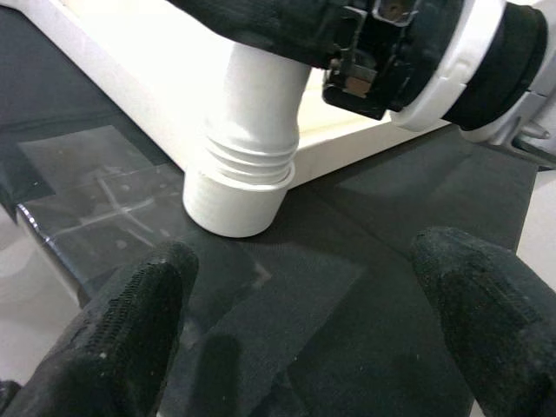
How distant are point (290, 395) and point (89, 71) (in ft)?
0.820

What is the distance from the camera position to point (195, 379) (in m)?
0.130

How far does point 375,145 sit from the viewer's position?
0.963 feet

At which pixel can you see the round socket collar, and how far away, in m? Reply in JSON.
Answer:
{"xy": [235, 204], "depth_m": 0.174}

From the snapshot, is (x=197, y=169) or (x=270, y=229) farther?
(x=270, y=229)

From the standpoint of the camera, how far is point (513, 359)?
0.203ft

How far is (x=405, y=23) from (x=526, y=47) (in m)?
0.044

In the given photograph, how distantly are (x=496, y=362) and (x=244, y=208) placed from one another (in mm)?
129

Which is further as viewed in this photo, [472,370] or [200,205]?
[200,205]

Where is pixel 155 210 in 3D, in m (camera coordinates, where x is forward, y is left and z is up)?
(0.185, 0.068, -0.001)

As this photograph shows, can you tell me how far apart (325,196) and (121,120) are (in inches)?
5.79

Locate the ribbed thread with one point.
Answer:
[253, 160]

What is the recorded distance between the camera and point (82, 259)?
15.4cm

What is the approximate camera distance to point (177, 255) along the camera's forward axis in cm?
9.0

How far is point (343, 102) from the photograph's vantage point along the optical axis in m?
0.133

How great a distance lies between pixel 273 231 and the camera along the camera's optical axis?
0.198 m

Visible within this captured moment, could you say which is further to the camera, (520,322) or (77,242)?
(77,242)

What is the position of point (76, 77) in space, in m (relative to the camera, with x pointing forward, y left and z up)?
(0.258, 0.155, 0.097)

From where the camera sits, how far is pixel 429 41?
0.103 meters
